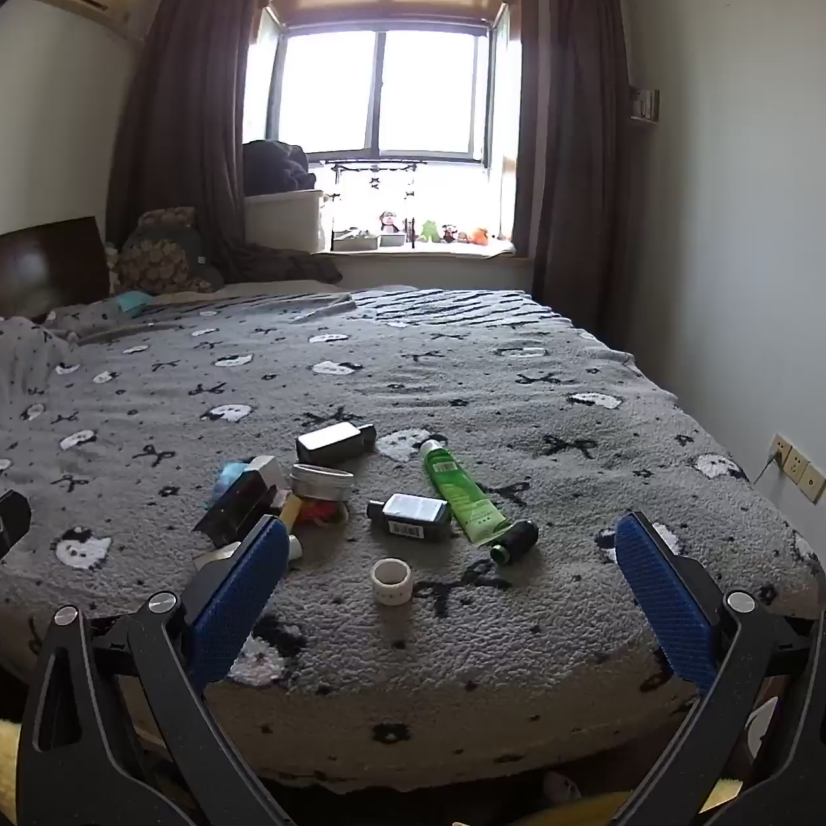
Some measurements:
Euclidean the black box near column 334, row 444–the dark bottle near column 413, row 516:
0.163m.
farther one between the tape roll and the green tube:
The green tube.
the black box grasp width:
0.052m.
the tin vs the black box closest:
The tin.
